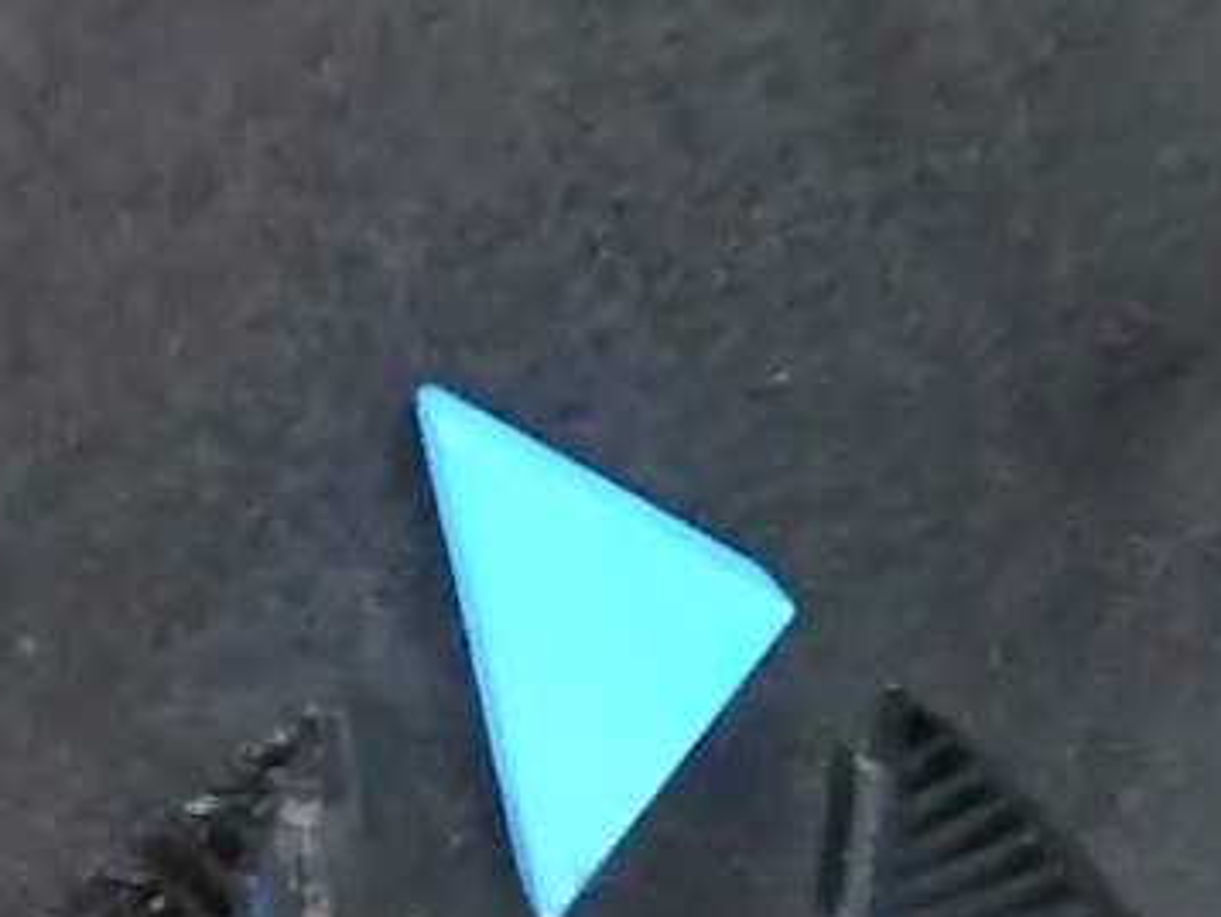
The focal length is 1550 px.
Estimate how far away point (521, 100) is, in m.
0.11
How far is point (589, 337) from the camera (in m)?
0.12
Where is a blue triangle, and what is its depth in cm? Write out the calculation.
Location: (617, 624)
Edges: (474, 658), (781, 590)
Size in pixels = sqrt((781 - 474)^2 + (658 - 590)^2) = 314 px
Actual size: about 2.6 cm
Depth = focal length * actual size / size in pixels = 1550 * 2.6 / 314 = 12.8 cm
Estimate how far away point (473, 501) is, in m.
0.12
